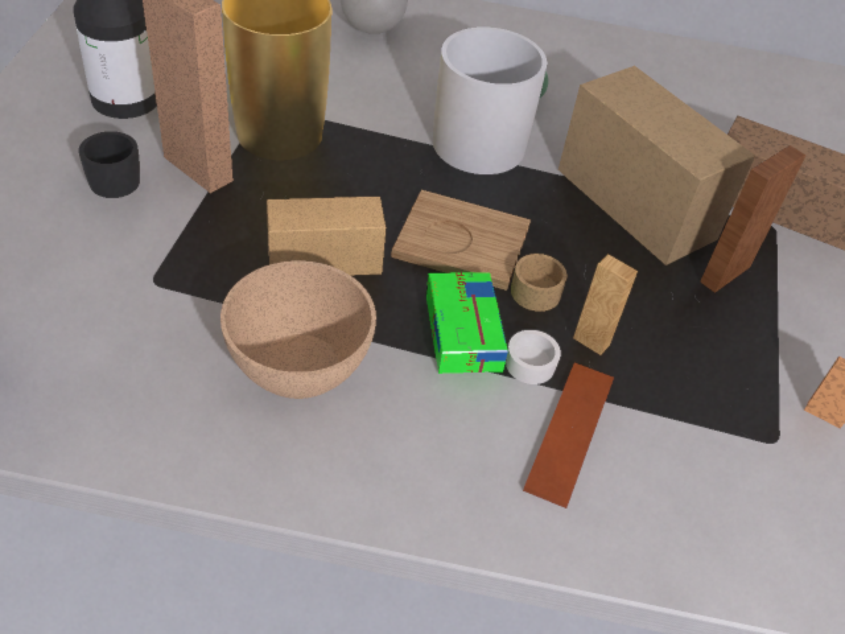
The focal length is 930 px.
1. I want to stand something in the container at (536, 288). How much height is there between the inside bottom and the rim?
0.017 meters
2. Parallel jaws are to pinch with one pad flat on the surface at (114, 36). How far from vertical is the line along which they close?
90 degrees
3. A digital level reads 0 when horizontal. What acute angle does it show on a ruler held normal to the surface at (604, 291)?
0 degrees
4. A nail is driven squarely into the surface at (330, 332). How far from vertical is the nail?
56 degrees
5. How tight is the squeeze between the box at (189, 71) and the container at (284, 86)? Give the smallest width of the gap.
0.029 meters
